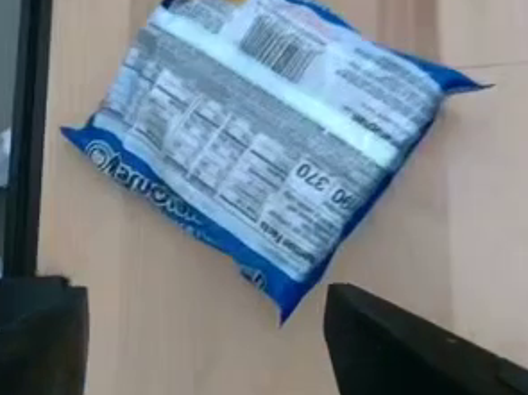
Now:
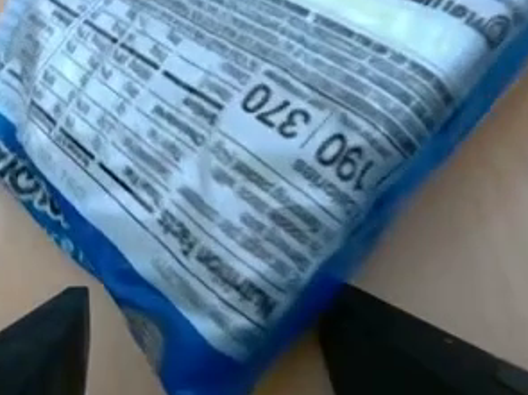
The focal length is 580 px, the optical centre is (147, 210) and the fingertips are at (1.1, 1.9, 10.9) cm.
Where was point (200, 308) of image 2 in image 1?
[286, 264]
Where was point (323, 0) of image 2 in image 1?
[330, 124]
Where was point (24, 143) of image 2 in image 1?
[164, 178]
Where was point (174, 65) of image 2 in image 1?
[257, 147]
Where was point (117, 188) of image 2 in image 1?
[233, 208]
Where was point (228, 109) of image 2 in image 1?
[290, 175]
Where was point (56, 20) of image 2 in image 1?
[173, 107]
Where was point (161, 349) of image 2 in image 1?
[267, 281]
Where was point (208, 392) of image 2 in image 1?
[291, 298]
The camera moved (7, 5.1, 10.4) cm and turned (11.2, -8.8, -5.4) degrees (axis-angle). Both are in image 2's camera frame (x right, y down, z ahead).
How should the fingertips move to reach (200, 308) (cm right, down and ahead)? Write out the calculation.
Match in image 1: (286, 264)
Lens distortion: small
With the camera's turn undone = (286, 264) rotated by (-11.2, 8.8, 5.4) degrees = (381, 407)
Shift in x = 381 - 200 = 181 px
Pixels from centre = 381 - 147 = 234 px
Depth = (focal length * move right - pixels from centre * move ahead) / shift = (580 * 7 - 234 * 10.4) / 181 = (4060 - 2433.6) / 181 = 1626.4 / 181 = 9.0 cm
Right of the camera = (x - centre x) * depth / focal length = (200 - 147) * 9.0 / 580 = 0.8 cm
Down from the camera = (y - centre y) * depth / focal length = (308 - 210) * 9.0 / 580 = 1.5 cm
From the fingertips = (right, down, depth) - fingertips = (0.8, 1.5, 9.0) - (1.1, 1.9, 10.9) = (-0.3, -0.4, -1.9) cm
Would closing now pinch that exact spot? yes
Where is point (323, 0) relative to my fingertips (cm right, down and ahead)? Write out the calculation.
Match in image 1: (330, 124)
Lens distortion: small
With the camera's turn undone = (330, 124) rotated by (-11.2, 8.8, 5.4) degrees = (435, 259)
Shift in y = 259 - 0 = 259 px
Pixels from centre = 259 - 210 = 49 px
Depth = (focal length * move down - pixels from centre * move ahead) / shift = (580 * 5.1 - 49 * 10.4) / 259 = (2958 - 509.6) / 259 = 2448.4 / 259 = 9.5 cm
Right of the camera = (x - centre x) * depth / focal length = (323 - 147) * 9.5 / 580 = 2.9 cm
Down from the camera = (y - centre y) * depth / focal length = (0 - 210) * 9.5 / 580 = -3.4 cm
From the fingertips = (right, down, depth) - fingertips = (2.9, -3.4, 9.5) - (1.1, 1.9, 10.9) = (1.8, -5.3, -1.4) cm
Would closing now pinch that exact spot? no
